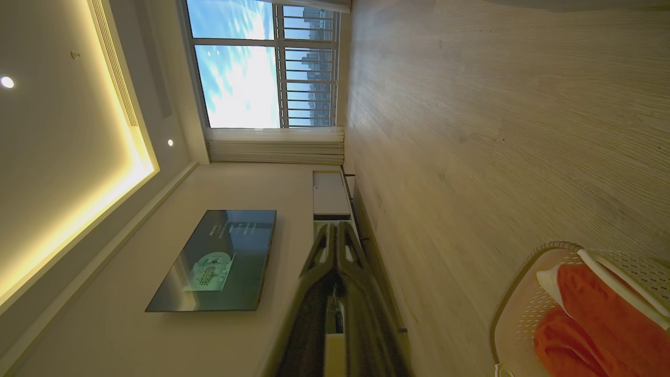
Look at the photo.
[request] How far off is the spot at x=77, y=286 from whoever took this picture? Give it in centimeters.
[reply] 192.5 centimeters
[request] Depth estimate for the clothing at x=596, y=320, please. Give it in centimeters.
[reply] 32.6 centimeters
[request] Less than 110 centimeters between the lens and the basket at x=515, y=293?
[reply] Yes
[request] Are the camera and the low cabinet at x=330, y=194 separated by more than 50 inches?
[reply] Yes
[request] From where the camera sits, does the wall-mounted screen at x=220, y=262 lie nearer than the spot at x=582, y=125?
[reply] No
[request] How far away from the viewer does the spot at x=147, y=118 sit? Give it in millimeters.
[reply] 2999 millimeters
